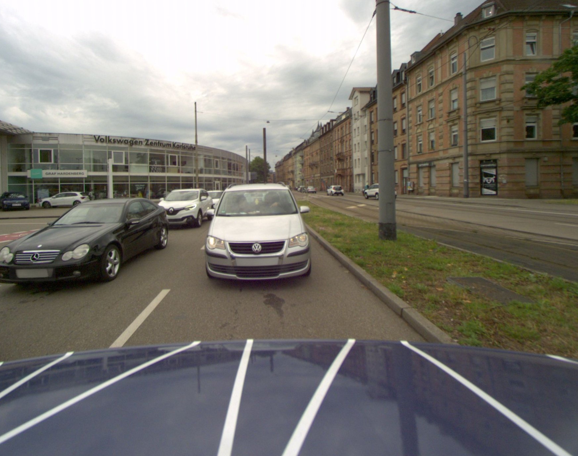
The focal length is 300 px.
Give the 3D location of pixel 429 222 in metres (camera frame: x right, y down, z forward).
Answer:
(5.62, -0.31, 13.33)

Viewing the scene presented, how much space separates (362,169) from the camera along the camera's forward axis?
173 feet

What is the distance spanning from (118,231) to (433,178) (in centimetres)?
3571

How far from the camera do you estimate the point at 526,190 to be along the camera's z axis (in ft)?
91.2

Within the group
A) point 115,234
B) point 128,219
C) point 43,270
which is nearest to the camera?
point 43,270

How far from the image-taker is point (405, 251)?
739 centimetres

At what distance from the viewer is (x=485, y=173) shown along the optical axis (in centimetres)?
3497

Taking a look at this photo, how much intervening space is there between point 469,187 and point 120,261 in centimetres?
3087

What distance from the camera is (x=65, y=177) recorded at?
26.5 metres

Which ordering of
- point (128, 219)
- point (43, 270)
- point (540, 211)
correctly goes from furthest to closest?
point (540, 211) > point (128, 219) > point (43, 270)

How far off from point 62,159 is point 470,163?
136 feet

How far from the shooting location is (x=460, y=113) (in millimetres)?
29424

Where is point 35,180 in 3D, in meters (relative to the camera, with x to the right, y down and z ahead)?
(-25.32, -4.60, 26.47)

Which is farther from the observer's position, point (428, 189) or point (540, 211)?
point (428, 189)

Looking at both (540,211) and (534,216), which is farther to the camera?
(540,211)

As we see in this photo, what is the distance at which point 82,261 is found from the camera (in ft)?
14.5

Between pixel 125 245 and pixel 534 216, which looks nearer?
pixel 125 245

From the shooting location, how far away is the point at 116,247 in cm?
517

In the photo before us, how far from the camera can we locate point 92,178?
28.8m

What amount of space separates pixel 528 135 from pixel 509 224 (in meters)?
23.3

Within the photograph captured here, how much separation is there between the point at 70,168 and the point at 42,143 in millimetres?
3889

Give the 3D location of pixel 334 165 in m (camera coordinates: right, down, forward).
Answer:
(9.87, -14.79, 70.63)

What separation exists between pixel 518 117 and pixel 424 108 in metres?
9.97
